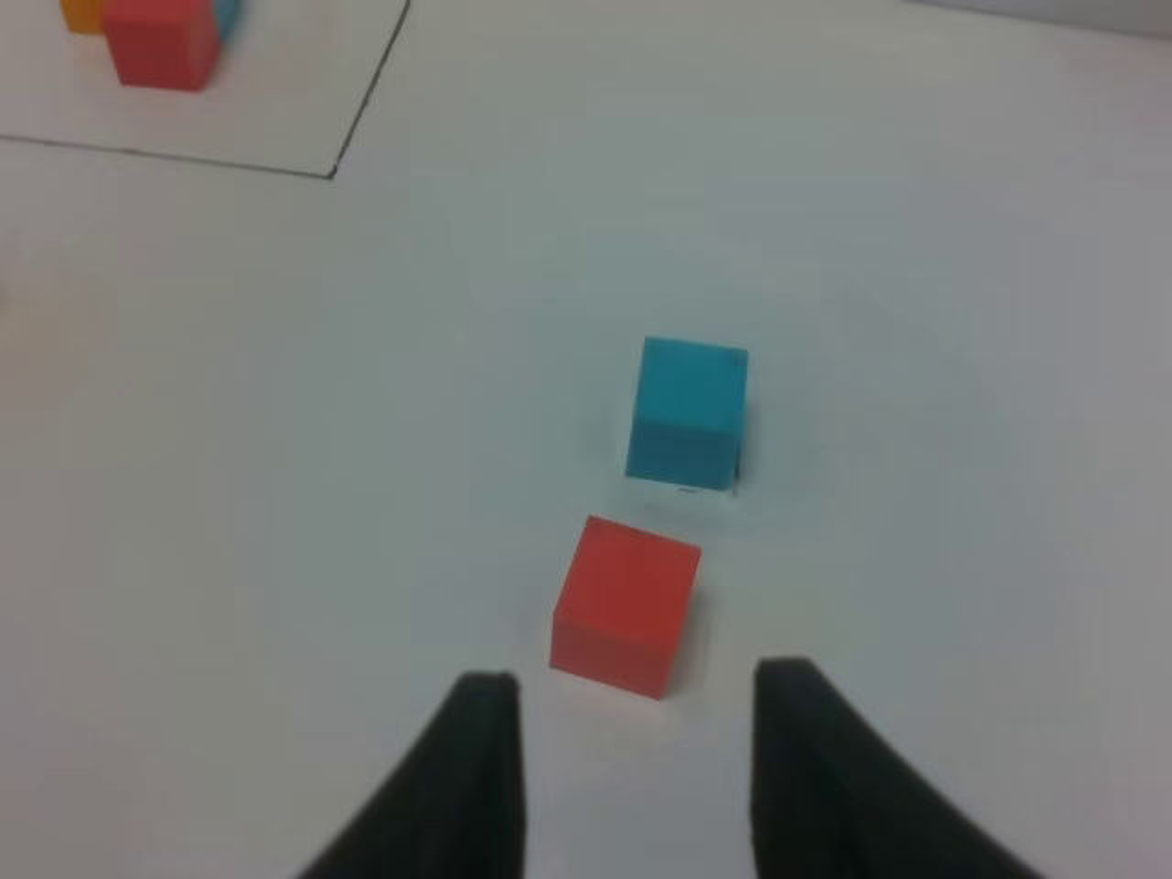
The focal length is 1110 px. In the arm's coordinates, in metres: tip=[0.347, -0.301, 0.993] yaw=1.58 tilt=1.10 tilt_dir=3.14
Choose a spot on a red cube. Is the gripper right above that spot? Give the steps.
Red cube: pixel (619, 614)
Spot straight below the gripper: below the picture
Offset right in the picture ≈ 0.020 m
Offset up in the picture ≈ 0.135 m
Picture right, in the arm's axes = (cos(yaw), sin(yaw)) = (cos(1.58), sin(1.58)) = (-0.009, 1.000)
Picture up, in the arm's axes = (-sin(yaw), cos(yaw)) = (-1.000, -0.009)
Move = offset right × picture right + offset up × picture up = 0.020 × (-0.009, 1.000) + 0.135 × (-1.000, -0.009) = (-0.135, 0.019) m
Goal = tip + move = (0.347, -0.301) + (-0.135, 0.019) = (0.212, -0.282) m
Length of the move = √((-0.135)² + 0.019²) = 0.136 m
Lined up (within 0.02 m)? 0.136 ≥ 0.02, so no
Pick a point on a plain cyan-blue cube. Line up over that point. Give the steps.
Plain cyan-blue cube: pixel (689, 401)
Spot straight below the gripper: below the picture
Offset right in the picture ≈ 0.049 m
Offset up in the picture ≈ 0.222 m
Picture right, in the arm's axes = (cos(yaw), sin(yaw)) = (cos(1.58), sin(1.58)) = (-0.009, 1.000)
Picture up, in the arm's axes = (-sin(yaw), cos(yaw)) = (-1.000, -0.009)
Move = offset right × picture right + offset up × picture up = 0.049 × (-0.009, 1.000) + 0.222 × (-1.000, -0.009) = (-0.222, 0.047) m
Goal = tip + move = (0.347, -0.301) + (-0.222, 0.047) = (0.125, -0.254) m
Length of the move = √((-0.222)² + 0.047²) = 0.227 m
Lined up before moving (within 0.02 m)? 0.227 ≥ 0.02, so no
